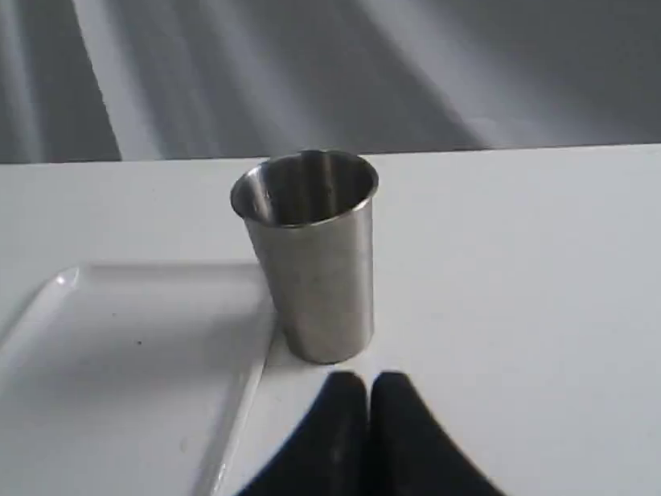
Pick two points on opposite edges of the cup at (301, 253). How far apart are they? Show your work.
Actual span ~ 13.7 cm
Edges: (298, 357), (305, 151)
Apparent span = sqrt((305 - 298)**2 + (357 - 151)**2) = 206 px
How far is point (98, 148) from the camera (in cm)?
105.9
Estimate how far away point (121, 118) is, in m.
1.032
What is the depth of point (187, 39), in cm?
95.5
